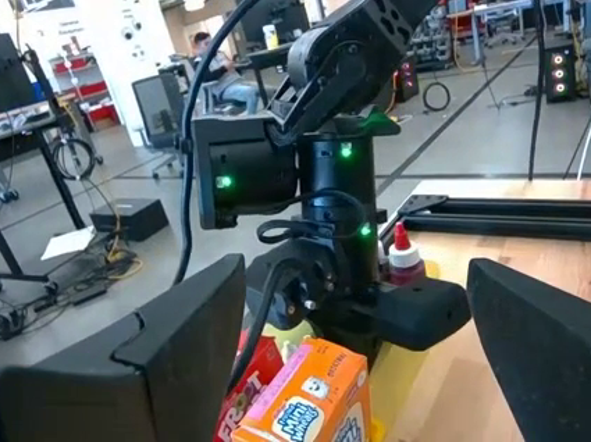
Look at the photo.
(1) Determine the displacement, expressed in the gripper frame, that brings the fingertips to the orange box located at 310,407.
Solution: left: 1 centimetre, down: 12 centimetres, forward: 8 centimetres
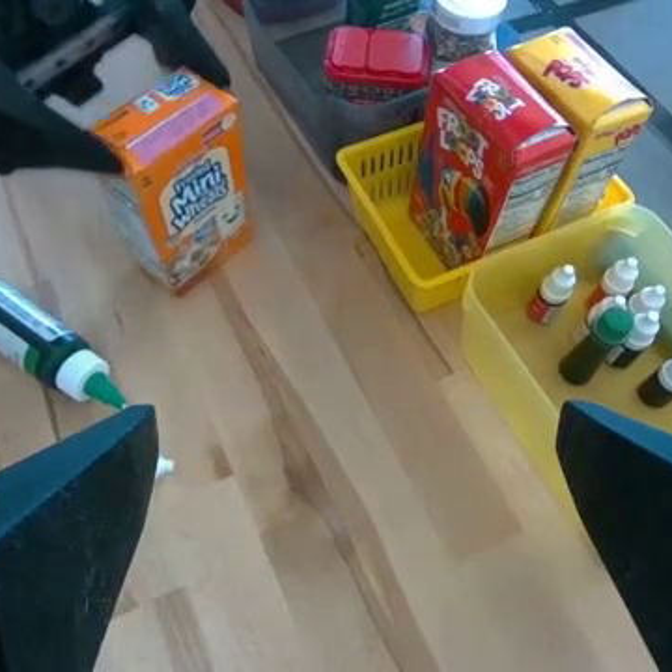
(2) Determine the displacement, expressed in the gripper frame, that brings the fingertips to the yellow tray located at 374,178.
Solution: right: 3 centimetres, up: 1 centimetre, forward: 32 centimetres
